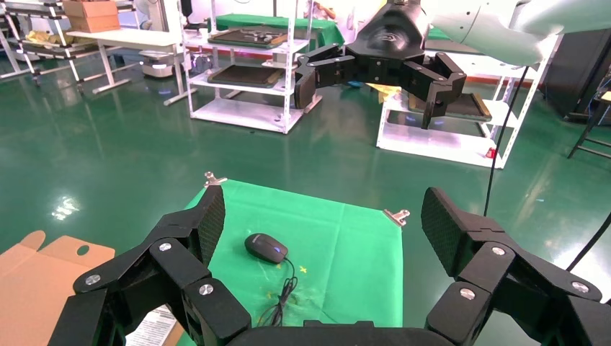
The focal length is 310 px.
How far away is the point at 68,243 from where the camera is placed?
662mm

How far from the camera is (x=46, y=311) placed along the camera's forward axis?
0.539m

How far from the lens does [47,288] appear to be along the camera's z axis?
22.61 inches

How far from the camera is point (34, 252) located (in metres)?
0.639

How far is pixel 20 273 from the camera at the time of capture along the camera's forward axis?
0.596m

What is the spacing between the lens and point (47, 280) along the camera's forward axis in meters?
0.589

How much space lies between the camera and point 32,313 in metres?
0.534
